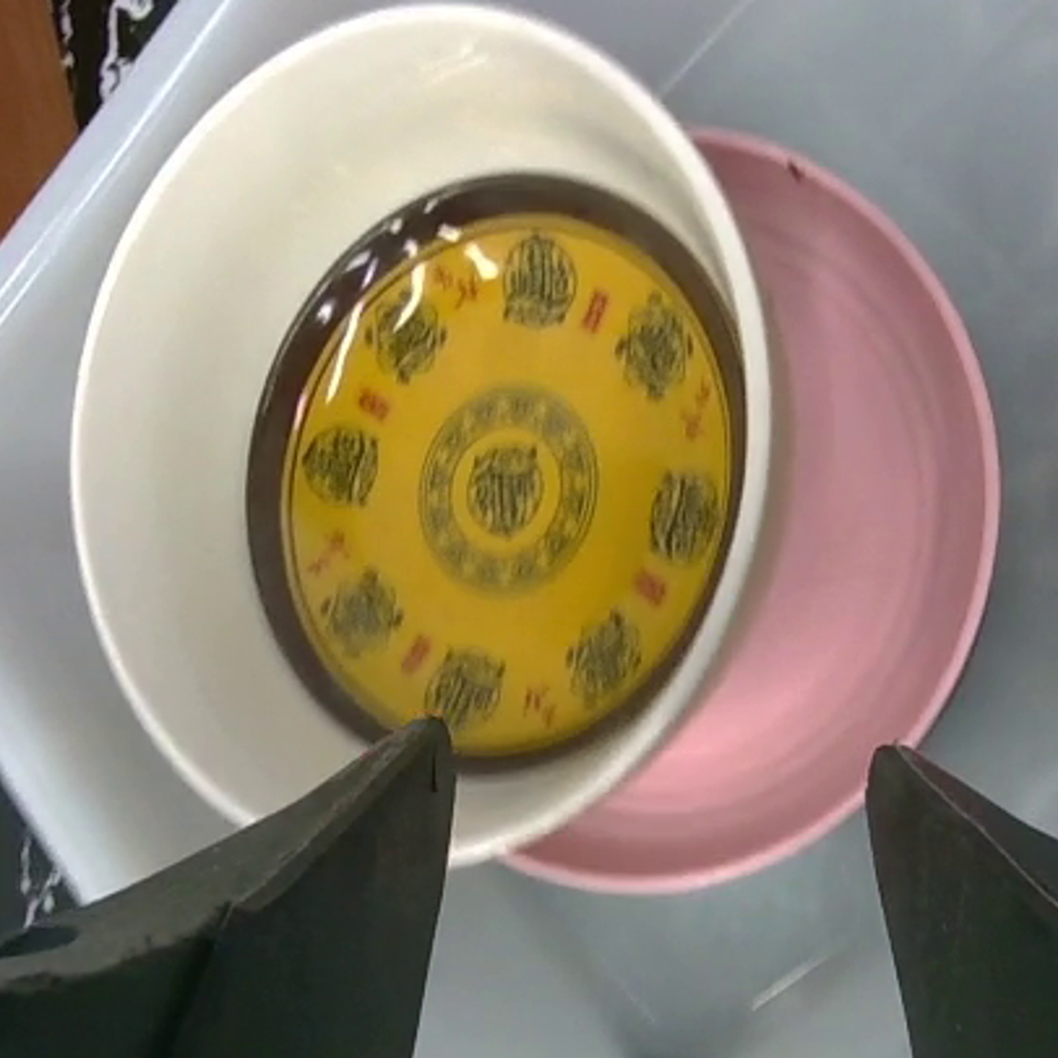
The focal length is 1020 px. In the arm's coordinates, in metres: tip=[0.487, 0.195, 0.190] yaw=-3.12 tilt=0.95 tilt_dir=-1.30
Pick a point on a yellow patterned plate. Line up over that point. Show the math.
Yellow patterned plate: at (499, 441)
Spot straight below the gripper: (803, 729)
Offset right in the image ≈ -0.073 m
Offset up in the image ≈ 0.075 m
Image right, in the arm's axes = (cos(yaw), sin(yaw)) = (cos(-3.12), sin(-3.12)) = (-1.000, -0.022)
Image up, in the arm's axes = (-sin(yaw), cos(yaw)) = (0.022, -1.000)
Move = offset right · image right + offset up · image up = -0.073 · (-1.000, -0.022) + 0.075 · (0.022, -1.000) = (0.075, -0.073) m
New position = tip + move = (0.487, 0.195) + (0.075, -0.073) = (0.562, 0.122) m
Distance to move = √(0.075² + (-0.073)²) = 0.105 m
Lined up already (within 0.02 m)? 0.105 ≥ 0.02, so no
